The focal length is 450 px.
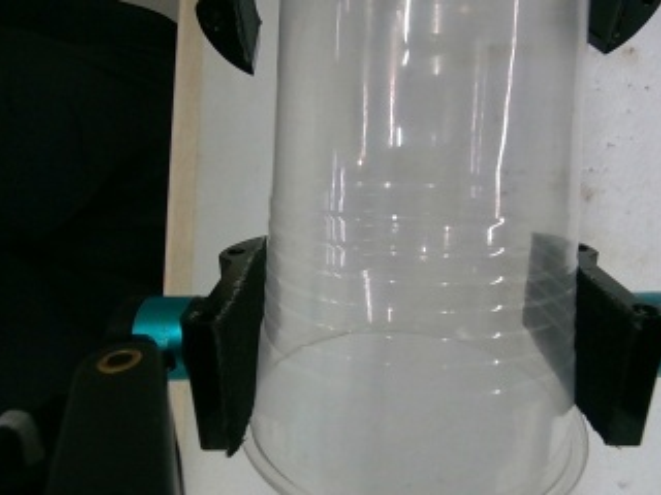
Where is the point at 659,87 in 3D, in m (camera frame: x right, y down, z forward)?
(0.163, -0.079, 0.211)

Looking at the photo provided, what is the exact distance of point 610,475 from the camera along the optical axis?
0.191 meters

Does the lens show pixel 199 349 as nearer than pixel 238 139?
Yes

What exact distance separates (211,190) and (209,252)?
0.029 metres

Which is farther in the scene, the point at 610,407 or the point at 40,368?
the point at 40,368

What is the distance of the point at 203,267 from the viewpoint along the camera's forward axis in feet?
0.680

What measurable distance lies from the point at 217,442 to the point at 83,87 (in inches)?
13.39

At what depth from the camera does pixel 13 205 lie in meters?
0.326

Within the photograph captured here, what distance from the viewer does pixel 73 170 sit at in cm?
32.9

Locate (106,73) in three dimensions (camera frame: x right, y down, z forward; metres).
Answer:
(-0.167, -0.131, 0.344)

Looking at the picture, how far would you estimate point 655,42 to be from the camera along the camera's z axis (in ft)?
0.702

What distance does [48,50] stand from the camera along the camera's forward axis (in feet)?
1.127

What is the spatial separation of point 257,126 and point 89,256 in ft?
0.627

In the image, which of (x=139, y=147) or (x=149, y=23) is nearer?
(x=139, y=147)

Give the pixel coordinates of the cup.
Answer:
(424, 207)

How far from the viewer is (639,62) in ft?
0.698

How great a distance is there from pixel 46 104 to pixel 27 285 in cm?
13.0

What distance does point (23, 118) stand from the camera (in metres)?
0.328
